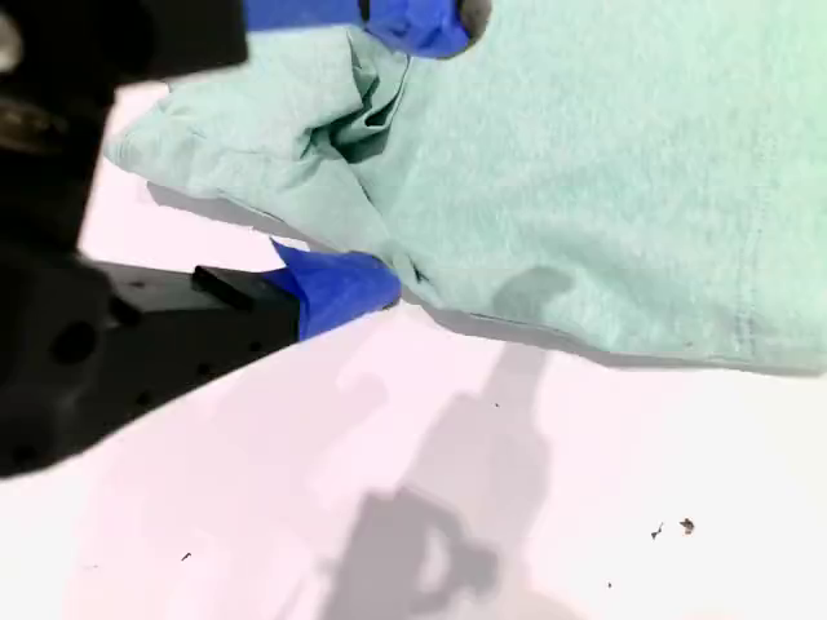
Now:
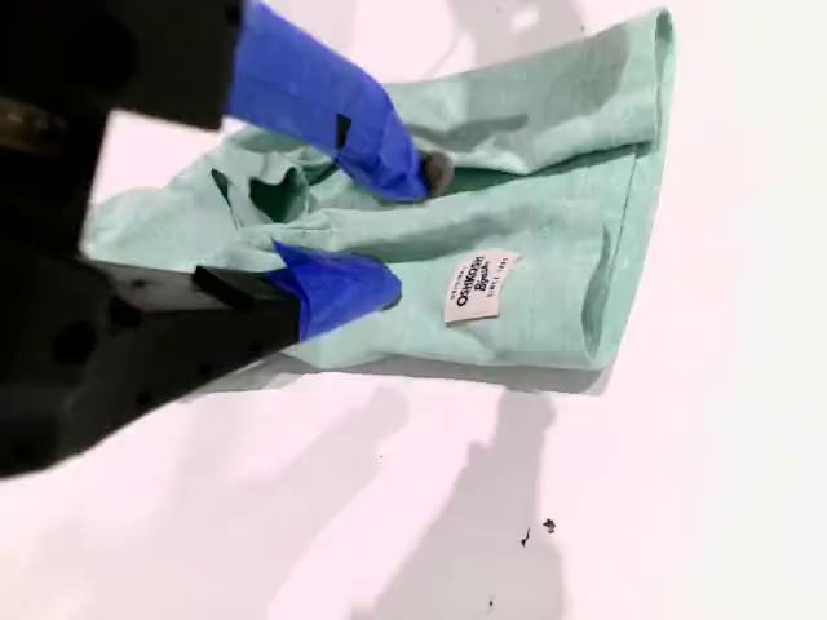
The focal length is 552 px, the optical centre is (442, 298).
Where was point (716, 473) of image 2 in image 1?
out of view
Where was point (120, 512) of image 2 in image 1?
[229, 408]
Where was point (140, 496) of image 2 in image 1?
[246, 397]
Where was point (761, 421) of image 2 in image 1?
out of view
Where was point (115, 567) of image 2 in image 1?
[227, 460]
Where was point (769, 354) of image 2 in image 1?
out of view
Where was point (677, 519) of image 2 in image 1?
out of view
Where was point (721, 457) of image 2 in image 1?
out of view
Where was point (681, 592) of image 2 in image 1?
out of view
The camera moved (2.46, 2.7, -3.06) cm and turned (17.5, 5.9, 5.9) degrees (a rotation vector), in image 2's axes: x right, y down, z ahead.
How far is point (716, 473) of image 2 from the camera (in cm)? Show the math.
Match in image 1: out of view, so can't triangulate
Estimated depth ≈ 12.4 cm
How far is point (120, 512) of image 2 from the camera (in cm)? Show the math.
Match in image 1: (229, 408)
Lens distortion: too large to triangulate
Estimated depth ≈ 20.1 cm
